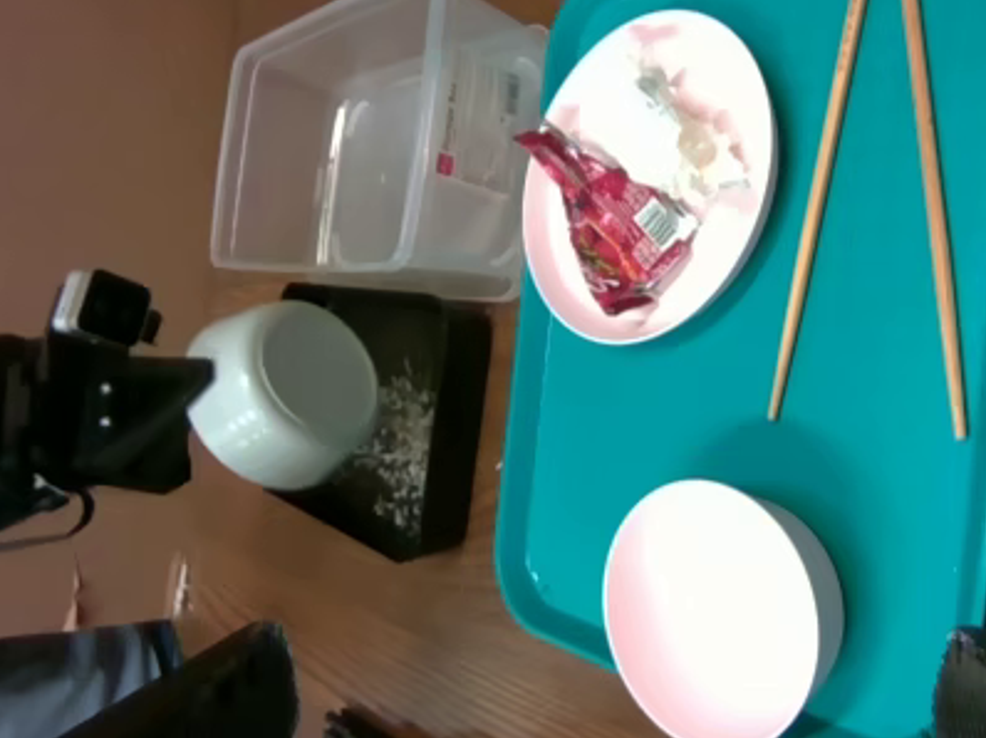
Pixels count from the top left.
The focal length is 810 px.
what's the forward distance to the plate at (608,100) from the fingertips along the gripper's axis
Around 17 in forward.
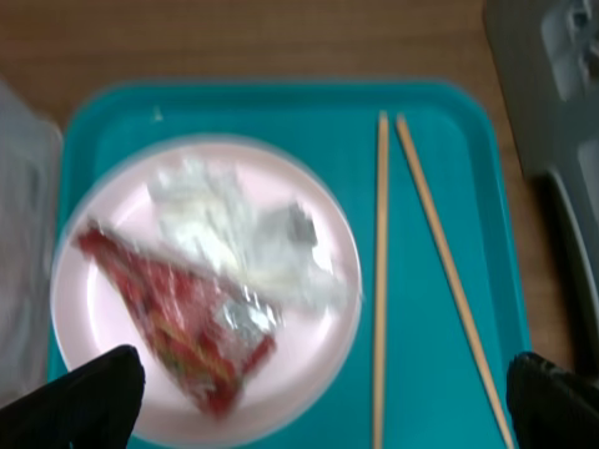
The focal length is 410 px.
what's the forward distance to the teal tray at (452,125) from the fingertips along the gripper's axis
Around 10 in forward.
